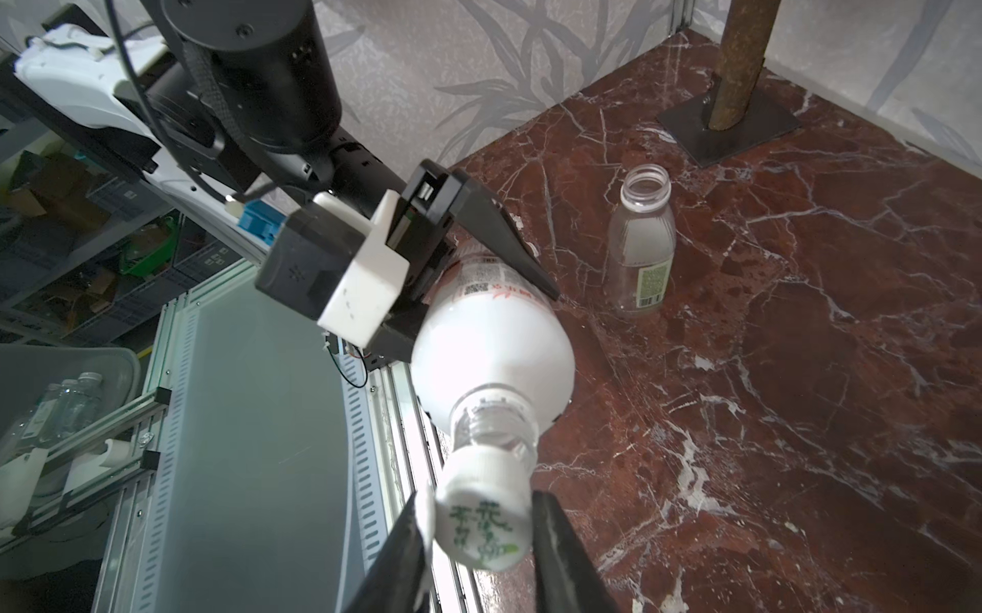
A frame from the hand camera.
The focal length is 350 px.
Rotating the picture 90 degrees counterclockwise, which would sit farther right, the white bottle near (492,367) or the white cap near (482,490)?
the white cap
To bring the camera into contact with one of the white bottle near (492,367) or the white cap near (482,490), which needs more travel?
the white bottle
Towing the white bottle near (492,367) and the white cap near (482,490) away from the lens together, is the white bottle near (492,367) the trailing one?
no
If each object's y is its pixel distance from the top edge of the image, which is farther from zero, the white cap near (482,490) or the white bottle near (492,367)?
the white cap
